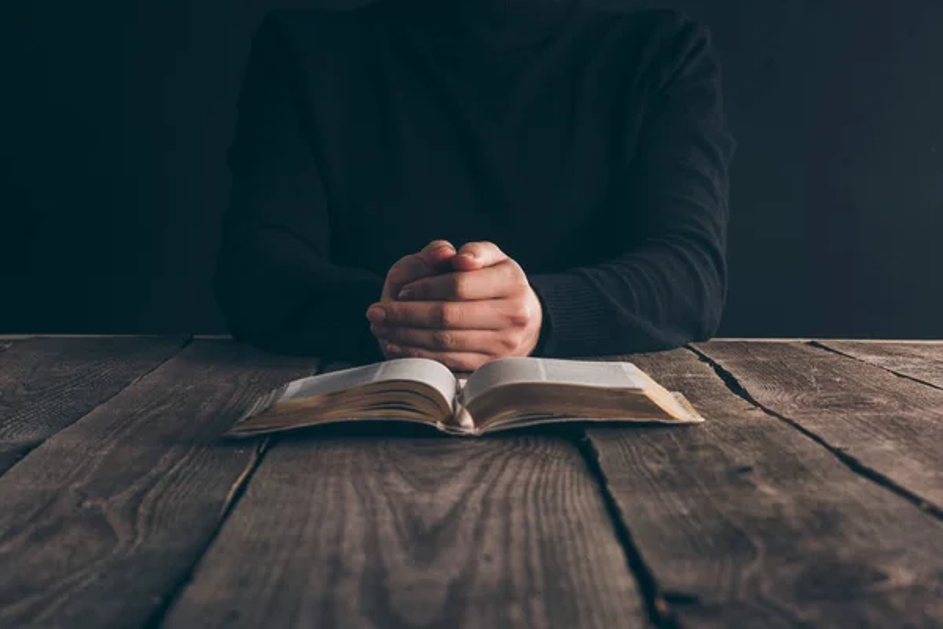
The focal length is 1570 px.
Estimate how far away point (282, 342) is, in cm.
135.5
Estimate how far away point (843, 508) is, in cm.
86.7
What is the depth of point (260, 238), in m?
1.456
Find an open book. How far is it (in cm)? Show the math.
Location: (469, 397)
Edges: (242, 415), (681, 397)
Apparent size = sqrt((681 - 242)^2 + (415 - 397)^2) = 439 px
Real size ≈ 28.0 cm
Distance from the camera = focal length * real size / apparent size = 1570 * 28.0 / 439 = 100.1 cm
